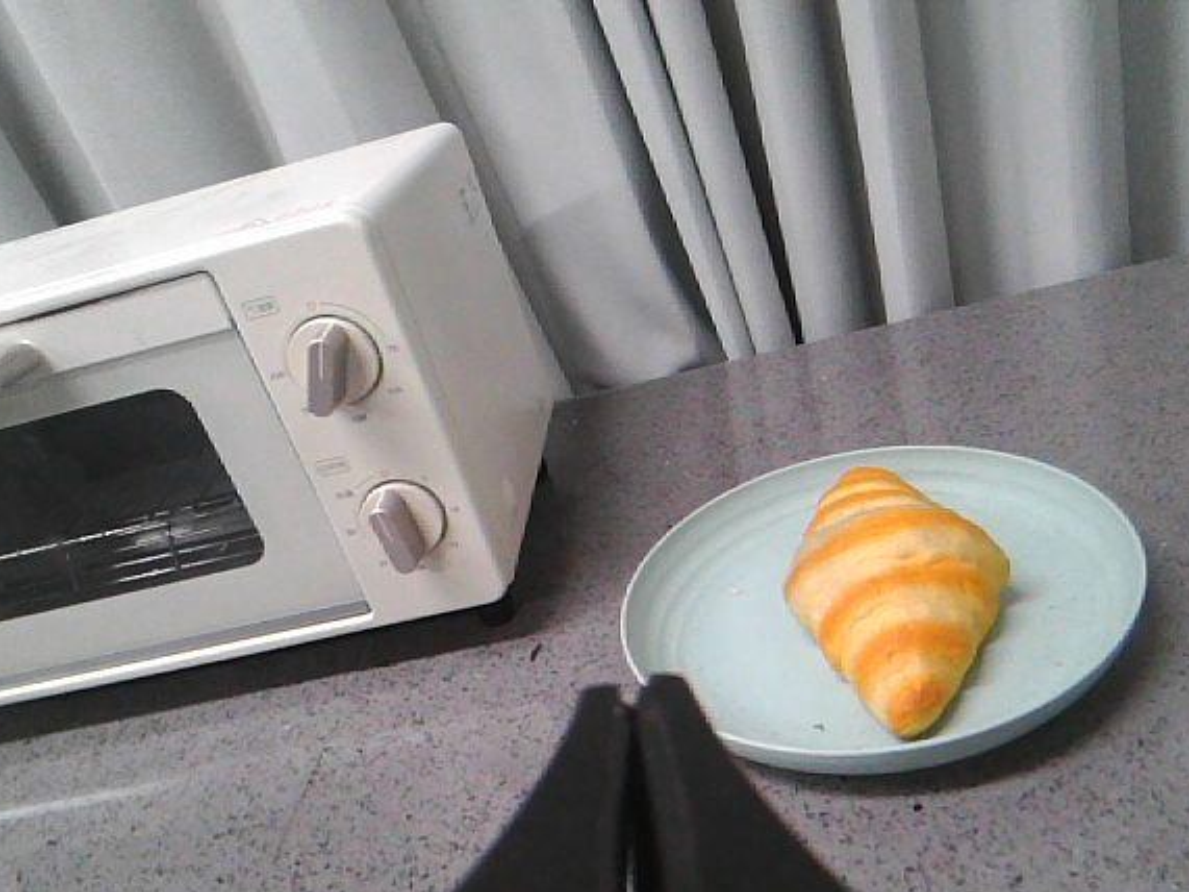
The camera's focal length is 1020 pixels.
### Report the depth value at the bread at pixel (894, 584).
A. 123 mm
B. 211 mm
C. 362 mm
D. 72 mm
C

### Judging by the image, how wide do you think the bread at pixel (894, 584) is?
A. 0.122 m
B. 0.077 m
B

